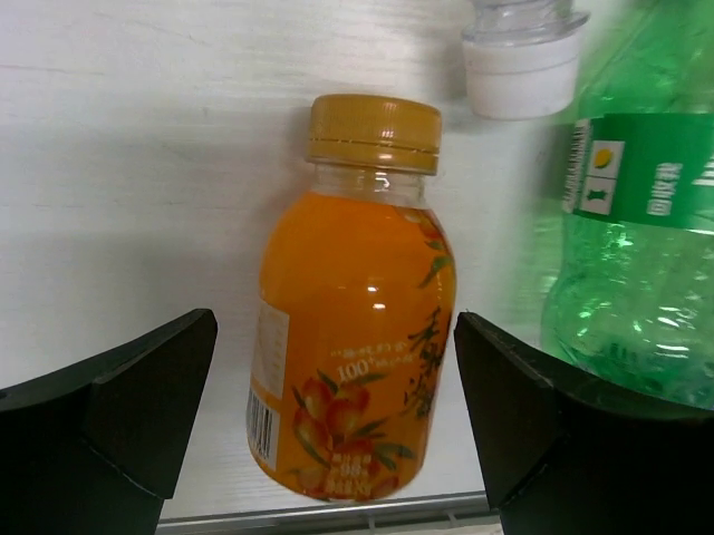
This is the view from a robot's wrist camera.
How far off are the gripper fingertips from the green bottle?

3.8 in

